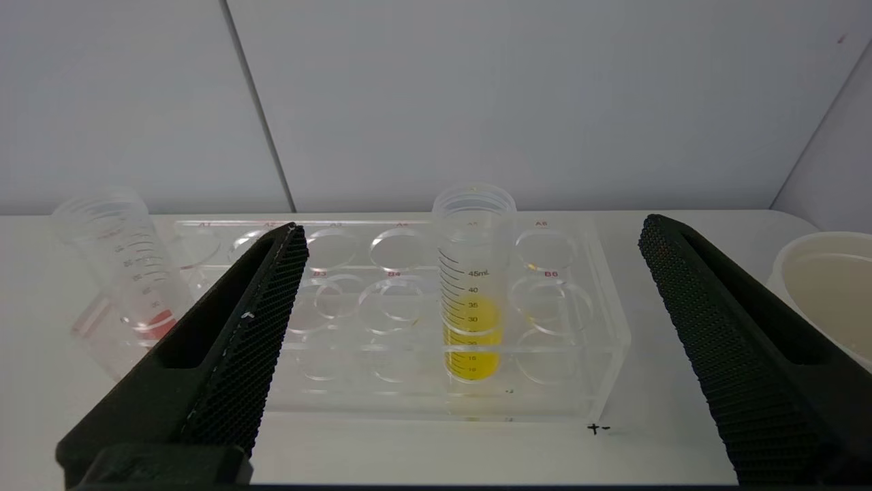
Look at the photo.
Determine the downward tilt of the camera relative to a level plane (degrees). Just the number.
42
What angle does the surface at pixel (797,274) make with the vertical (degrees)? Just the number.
46
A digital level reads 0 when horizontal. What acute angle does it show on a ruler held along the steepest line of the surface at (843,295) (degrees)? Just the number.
31
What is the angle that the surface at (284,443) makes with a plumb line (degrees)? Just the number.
90
